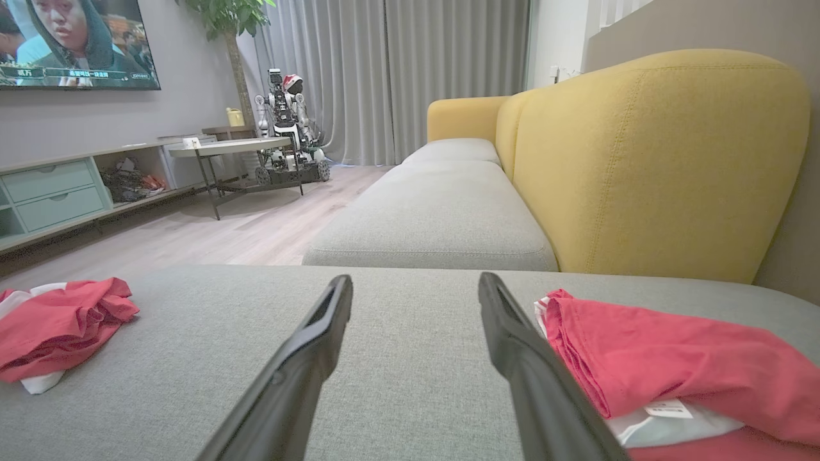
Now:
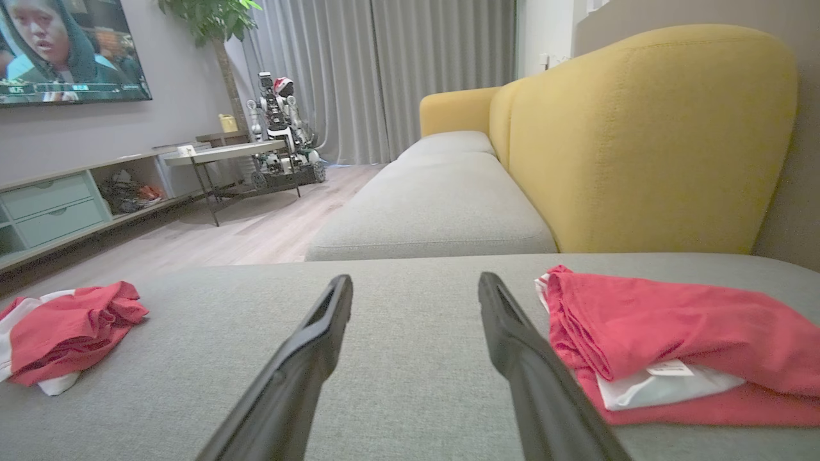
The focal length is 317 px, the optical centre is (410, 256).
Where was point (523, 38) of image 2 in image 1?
[534, 49]
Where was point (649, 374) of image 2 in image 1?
[648, 414]
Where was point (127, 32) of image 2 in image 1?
[139, 21]
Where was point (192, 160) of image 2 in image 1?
[196, 152]
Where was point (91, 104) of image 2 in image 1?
[99, 90]
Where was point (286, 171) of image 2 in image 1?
[290, 168]
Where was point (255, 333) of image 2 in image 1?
[246, 340]
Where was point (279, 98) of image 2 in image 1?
[288, 95]
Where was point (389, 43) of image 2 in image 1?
[400, 47]
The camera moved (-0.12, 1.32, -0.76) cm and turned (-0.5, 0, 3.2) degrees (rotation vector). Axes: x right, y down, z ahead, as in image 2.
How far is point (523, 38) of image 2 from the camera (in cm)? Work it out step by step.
In image 1: (534, 49)
Lens distortion: small
Without the rotation = (534, 49) rotated by (0.5, 0, -3.2) degrees = (523, 38)
Parallax in x = 523 - 523 = 0 px, too small to triangulate
Depth by eye: about 274.1 cm
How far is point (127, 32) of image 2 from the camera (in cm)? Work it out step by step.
In image 1: (139, 21)
Lens distortion: too large to triangulate
Depth by eye: about 220.0 cm
